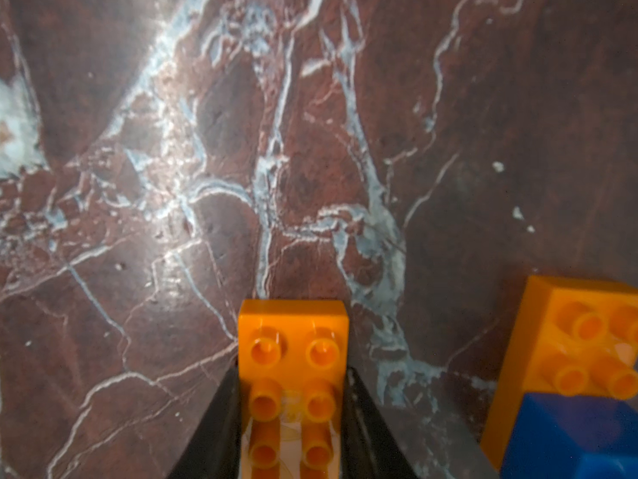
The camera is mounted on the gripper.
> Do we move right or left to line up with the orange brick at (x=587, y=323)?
Right.
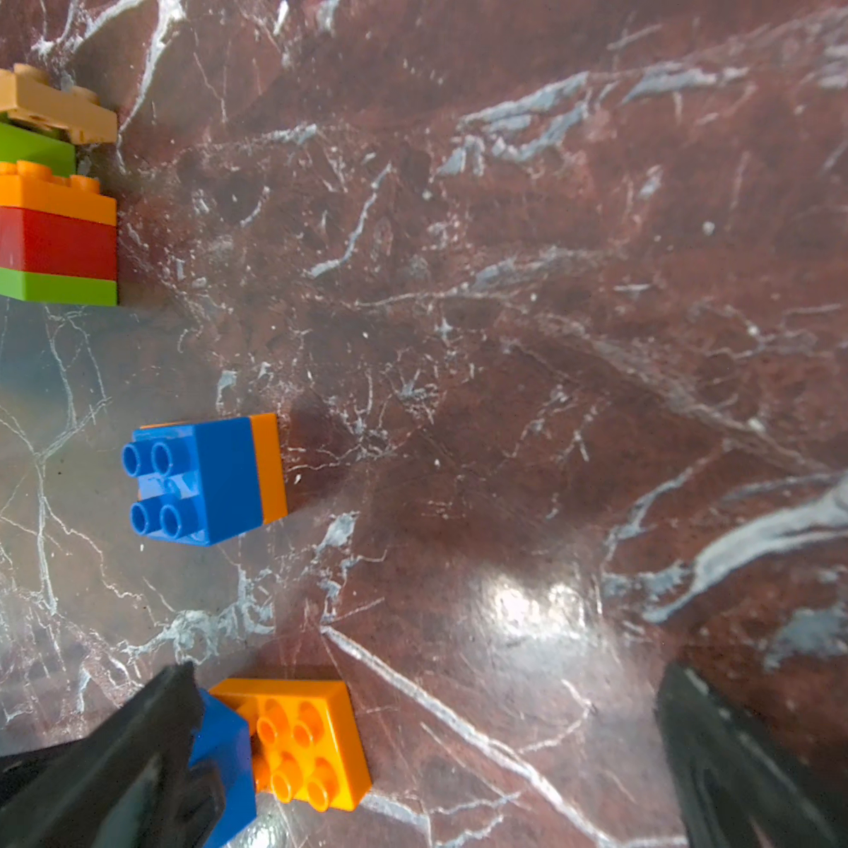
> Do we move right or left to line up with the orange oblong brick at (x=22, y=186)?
Left.
